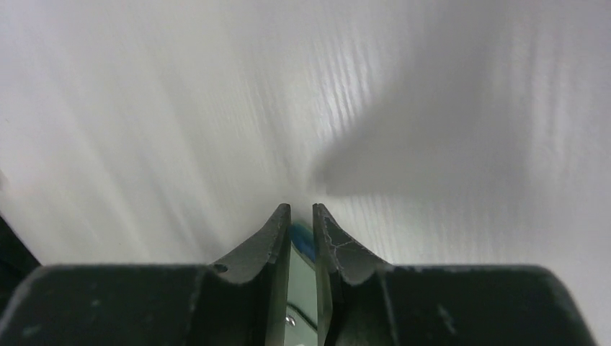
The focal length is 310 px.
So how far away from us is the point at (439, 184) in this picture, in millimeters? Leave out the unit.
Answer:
130
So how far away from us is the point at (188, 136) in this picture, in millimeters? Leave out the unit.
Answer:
180
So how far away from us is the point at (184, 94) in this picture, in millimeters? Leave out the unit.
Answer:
165
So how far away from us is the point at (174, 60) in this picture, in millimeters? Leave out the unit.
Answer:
157
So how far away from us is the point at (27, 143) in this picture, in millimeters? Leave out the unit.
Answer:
277
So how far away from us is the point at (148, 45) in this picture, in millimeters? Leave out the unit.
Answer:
159
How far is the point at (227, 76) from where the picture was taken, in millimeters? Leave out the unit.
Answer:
148
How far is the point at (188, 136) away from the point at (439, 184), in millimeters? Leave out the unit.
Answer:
136
